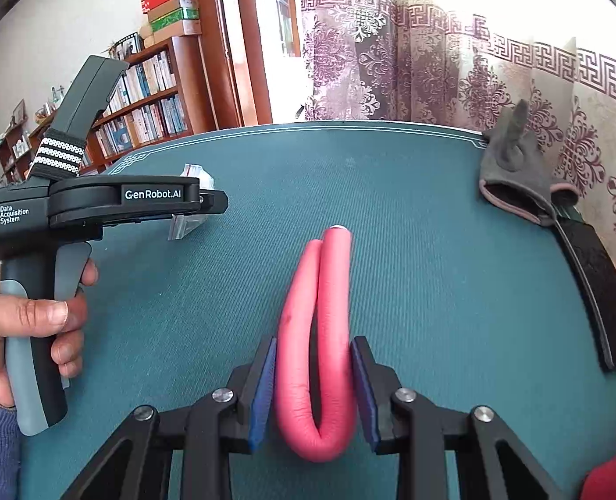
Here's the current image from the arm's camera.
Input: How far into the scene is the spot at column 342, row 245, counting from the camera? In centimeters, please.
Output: 13.7 cm
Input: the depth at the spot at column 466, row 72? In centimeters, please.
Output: 32.7 cm
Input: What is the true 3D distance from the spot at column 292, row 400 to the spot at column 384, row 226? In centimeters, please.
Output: 15.1 cm
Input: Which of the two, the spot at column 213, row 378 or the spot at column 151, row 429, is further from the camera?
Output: the spot at column 213, row 378
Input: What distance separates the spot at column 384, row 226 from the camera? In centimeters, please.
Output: 20.3 cm
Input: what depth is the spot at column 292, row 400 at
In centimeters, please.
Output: 8.9 cm
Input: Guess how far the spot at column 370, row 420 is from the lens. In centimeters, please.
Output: 6.7 cm
